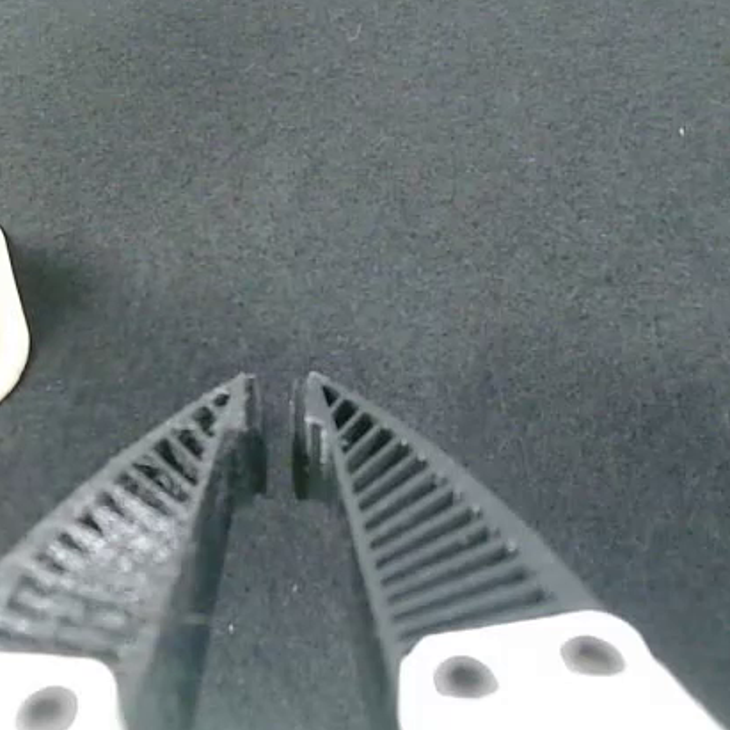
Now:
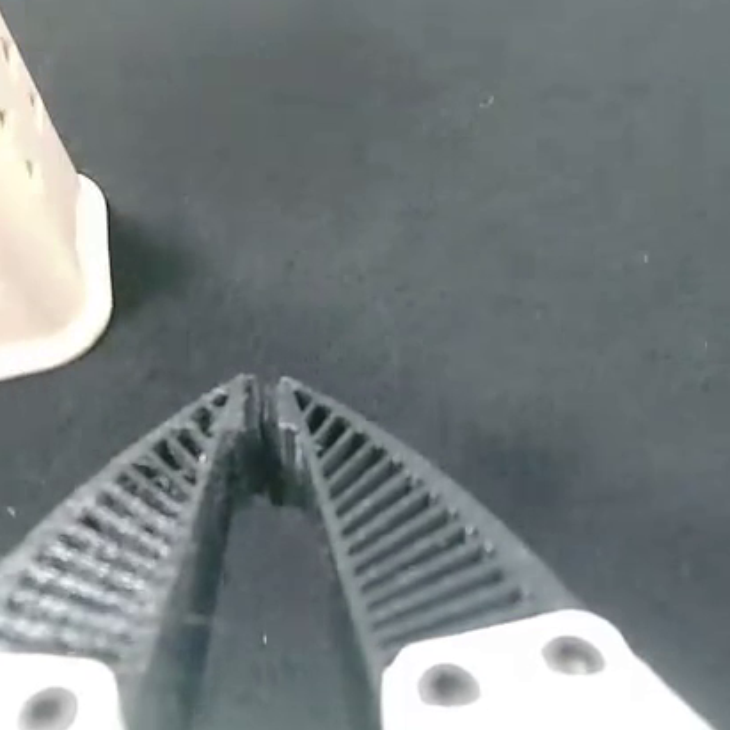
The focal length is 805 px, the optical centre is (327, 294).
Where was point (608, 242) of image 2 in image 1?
[495, 153]
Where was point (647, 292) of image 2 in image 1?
[540, 196]
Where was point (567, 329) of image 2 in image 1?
[468, 253]
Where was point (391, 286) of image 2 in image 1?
[293, 251]
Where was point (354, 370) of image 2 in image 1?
[271, 345]
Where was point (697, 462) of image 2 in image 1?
[611, 358]
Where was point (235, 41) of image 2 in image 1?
[96, 30]
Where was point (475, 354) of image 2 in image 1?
[383, 300]
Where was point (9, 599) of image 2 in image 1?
on the gripper
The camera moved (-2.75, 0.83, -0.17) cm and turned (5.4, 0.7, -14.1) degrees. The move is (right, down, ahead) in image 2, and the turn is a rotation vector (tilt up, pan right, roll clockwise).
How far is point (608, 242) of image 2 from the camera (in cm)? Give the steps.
Match in image 1: (495, 153)
Lens distortion: small
With the camera's turn undone = (495, 153) rotated by (-5.4, -0.7, 14.1) degrees = (503, 273)
Parallax in x = 503 - 608 = -105 px
Pixels from centre = 503 - 327 = 176 px
Depth = (focal length * move right - pixels from centre * move ahead) / parallax = (805 * (-2.75) - 176 * (-0.17)) / (-105) = (-2213.75 - (-29.92)) / (-105) = -2183.83 / (-105) = 20.8 cm
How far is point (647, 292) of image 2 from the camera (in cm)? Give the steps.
Match in image 1: (540, 196)
Lens distortion: small
With the camera's turn undone = (540, 196) rotated by (-5.4, -0.7, 14.1) degrees = (537, 325)
Parallax in x = 537 - 647 = -110 px
Pixels from centre = 537 - 327 = 210 px
Depth = (focal length * move right - pixels from centre * move ahead) / parallax = (805 * (-2.75) - 210 * (-0.17)) / (-110) = (-2213.75 - (-35.7)) / (-110) = -2178.05 / (-110) = 19.8 cm
